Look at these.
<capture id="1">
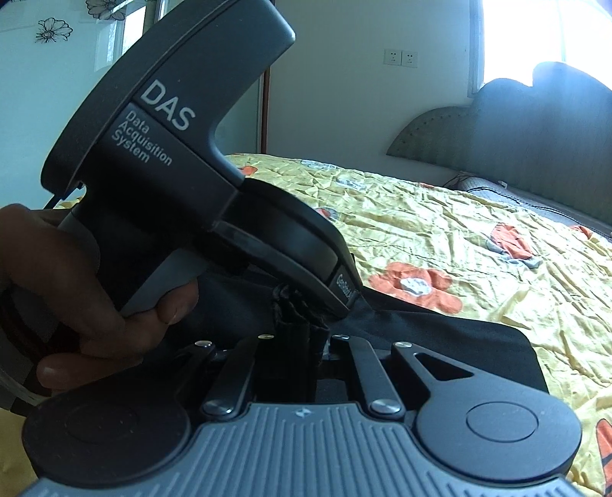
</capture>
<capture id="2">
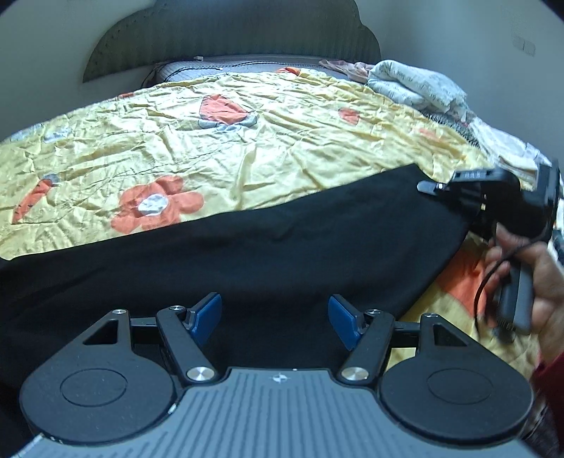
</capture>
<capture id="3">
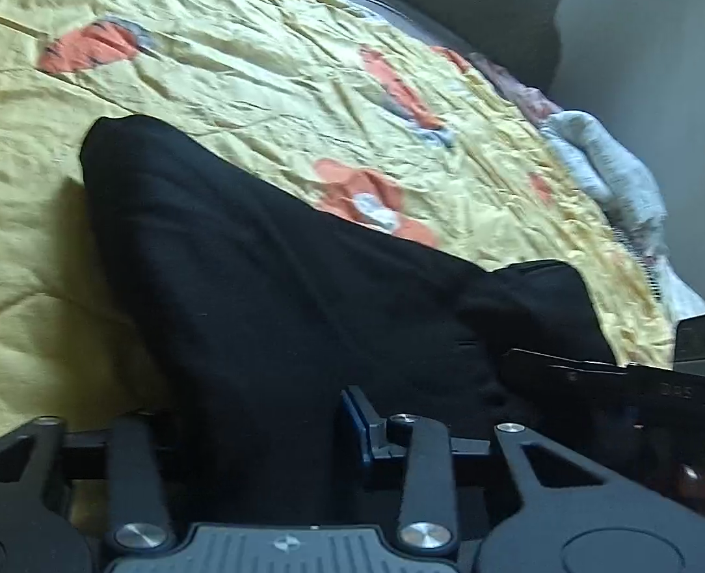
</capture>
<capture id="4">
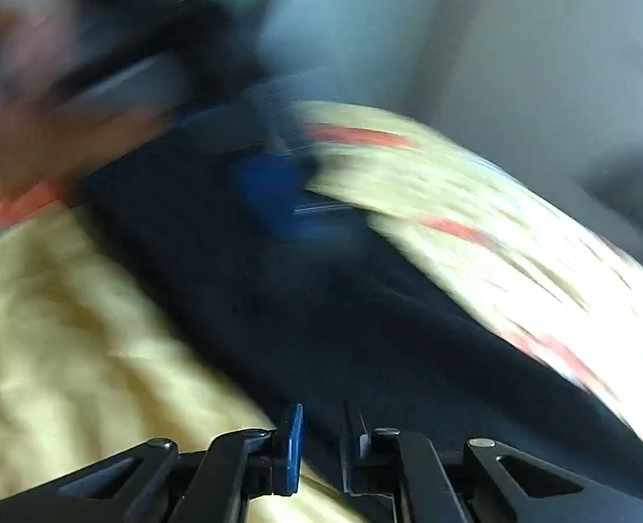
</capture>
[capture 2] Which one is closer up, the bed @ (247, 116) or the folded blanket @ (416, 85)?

the bed

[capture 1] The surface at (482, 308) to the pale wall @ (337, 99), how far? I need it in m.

1.63 m

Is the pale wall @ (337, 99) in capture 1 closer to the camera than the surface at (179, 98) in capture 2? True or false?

false

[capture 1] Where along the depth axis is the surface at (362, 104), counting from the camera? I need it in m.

1.52 m

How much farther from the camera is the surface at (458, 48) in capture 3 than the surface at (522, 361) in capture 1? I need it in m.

1.37 m

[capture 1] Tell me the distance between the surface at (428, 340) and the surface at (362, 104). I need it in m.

1.65 m

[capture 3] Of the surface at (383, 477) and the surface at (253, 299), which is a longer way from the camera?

the surface at (253, 299)

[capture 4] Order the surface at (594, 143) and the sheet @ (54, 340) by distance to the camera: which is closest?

the sheet @ (54, 340)

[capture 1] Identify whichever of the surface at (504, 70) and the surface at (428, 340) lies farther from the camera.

the surface at (504, 70)

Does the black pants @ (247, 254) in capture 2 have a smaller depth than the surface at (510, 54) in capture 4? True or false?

true

